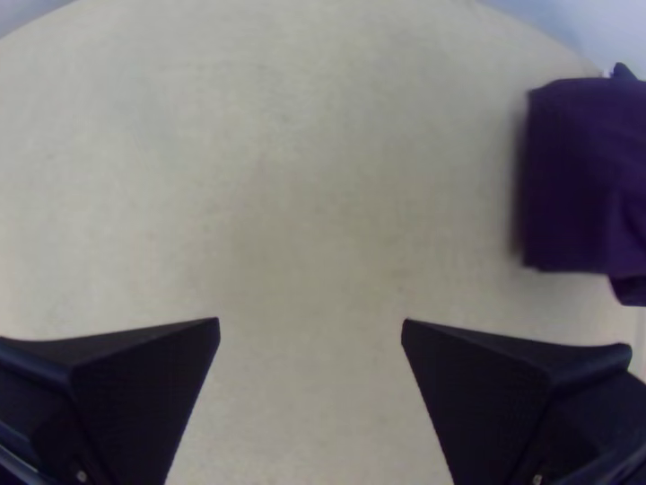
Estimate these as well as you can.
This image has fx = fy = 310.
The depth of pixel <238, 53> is 20 cm.
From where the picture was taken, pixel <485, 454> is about 5 cm away.
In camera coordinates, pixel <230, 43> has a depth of 19 cm.
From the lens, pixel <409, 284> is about 21 cm away.
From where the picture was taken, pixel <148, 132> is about 18 cm away.
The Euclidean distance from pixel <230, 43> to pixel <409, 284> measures 22 cm.
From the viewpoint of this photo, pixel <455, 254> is 22 cm away.
